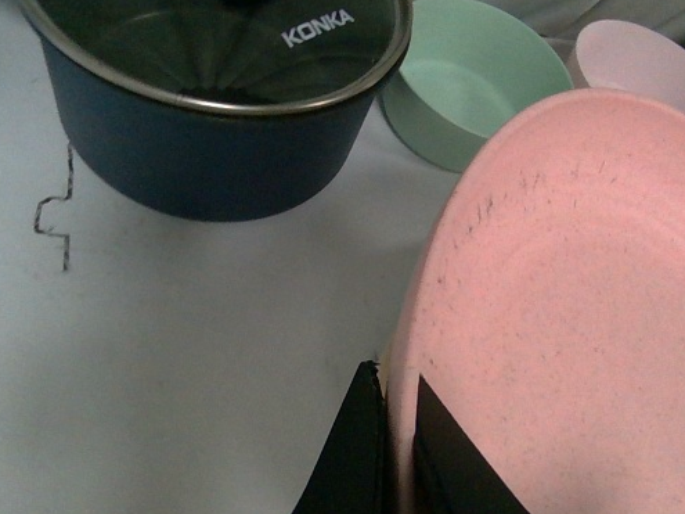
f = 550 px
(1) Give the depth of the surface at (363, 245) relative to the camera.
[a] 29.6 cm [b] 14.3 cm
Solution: a
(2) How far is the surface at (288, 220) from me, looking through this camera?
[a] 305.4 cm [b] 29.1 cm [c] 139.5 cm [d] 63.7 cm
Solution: b
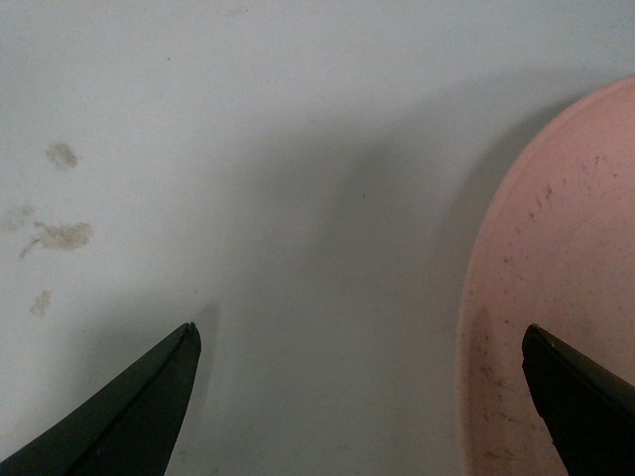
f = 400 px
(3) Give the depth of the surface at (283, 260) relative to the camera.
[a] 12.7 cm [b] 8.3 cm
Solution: a
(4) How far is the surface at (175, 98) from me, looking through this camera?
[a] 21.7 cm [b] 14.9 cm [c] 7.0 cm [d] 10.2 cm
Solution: b
